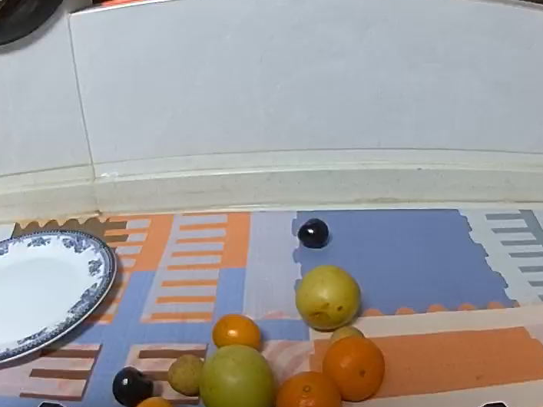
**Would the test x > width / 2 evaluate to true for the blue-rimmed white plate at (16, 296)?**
no

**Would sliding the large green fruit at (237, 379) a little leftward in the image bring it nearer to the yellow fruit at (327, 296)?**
no

